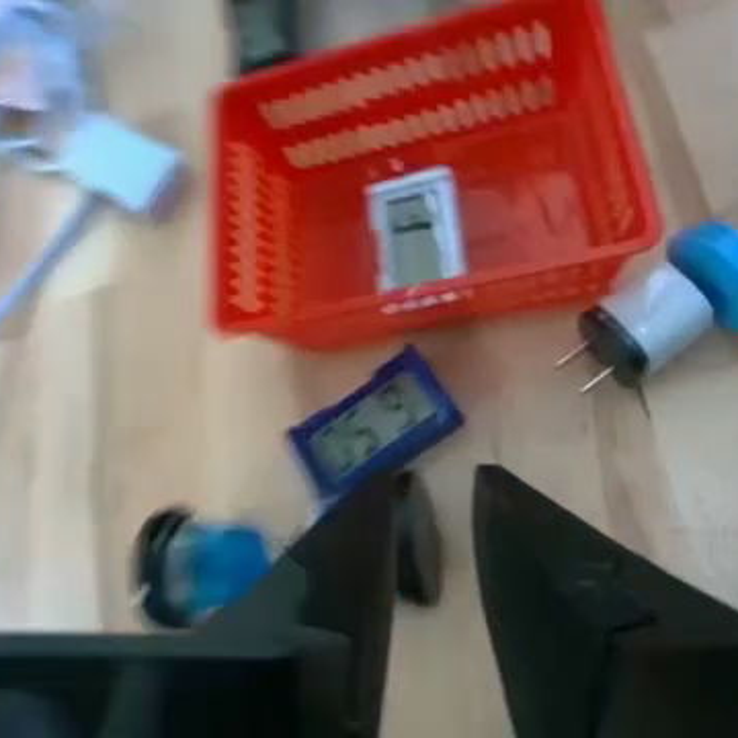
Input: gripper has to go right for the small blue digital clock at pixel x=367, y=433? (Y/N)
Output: N
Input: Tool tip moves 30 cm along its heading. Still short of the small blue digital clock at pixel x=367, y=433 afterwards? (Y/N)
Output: N
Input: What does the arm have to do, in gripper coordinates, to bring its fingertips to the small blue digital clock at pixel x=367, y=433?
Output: 1.4 cm to the left; 5.1 cm down; 13.2 cm forward
